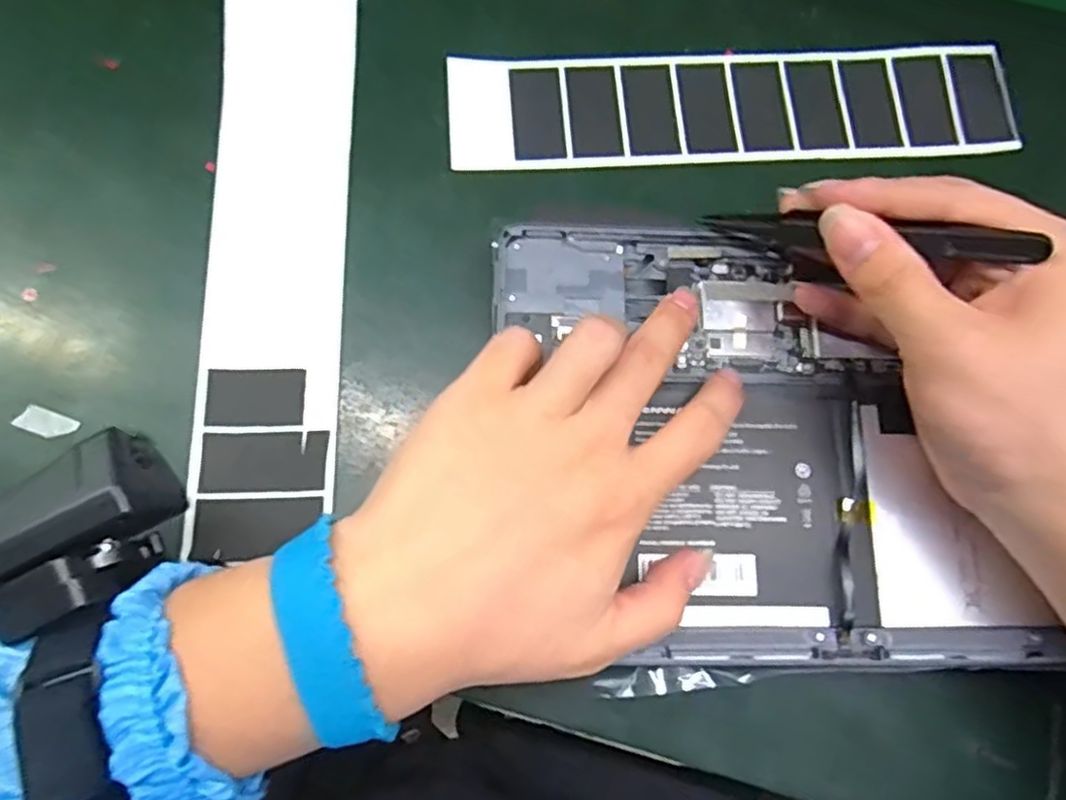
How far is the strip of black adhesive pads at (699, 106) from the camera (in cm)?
33.3
